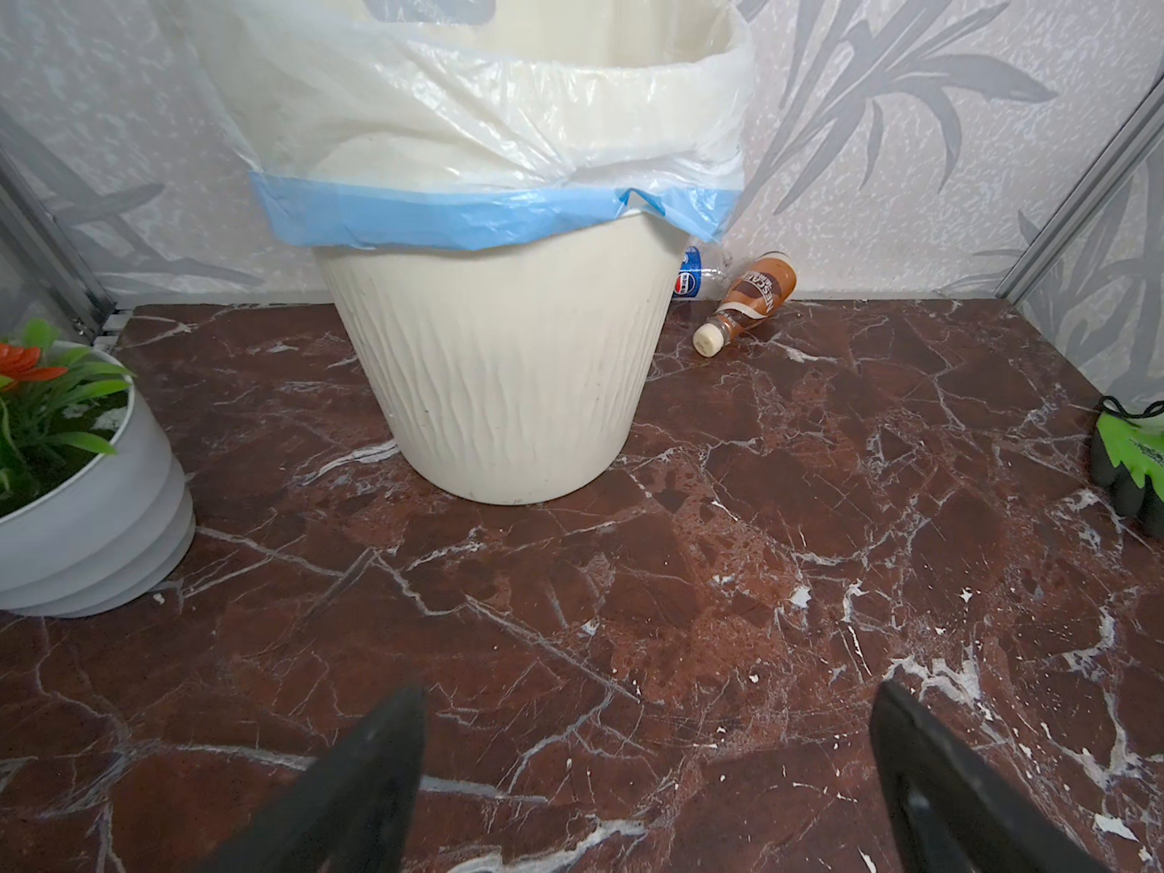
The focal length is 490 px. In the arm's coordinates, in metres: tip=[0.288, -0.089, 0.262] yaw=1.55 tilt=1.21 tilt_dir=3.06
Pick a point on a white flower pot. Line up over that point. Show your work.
White flower pot: pixel (94, 543)
Spot straight below the gripper: (564, 848)
Error right in the picture ≈ -0.268 m
Error up in the picture ≈ 0.114 m
Picture right, in the arm's axes = (cos(yaw), sin(yaw)) = (cos(1.55), sin(1.55)) = (0.021, 1.000)
Picture up, in the arm's axes = (-sin(yaw), cos(yaw)) = (-1.000, 0.021)
Move = error right × picture right + error up × picture up = -0.268 × (0.021, 1.000) + 0.114 × (-1.000, 0.021) = (-0.120, -0.266) m
Goal = tip + move = (0.288, -0.089) + (-0.120, -0.266) = (0.168, -0.355) m
Length of the move = √((-0.120)² + (-0.266)²) = 0.292 m
Lined up before the move (within 0.02 m)? 0.292 ≥ 0.02, so no
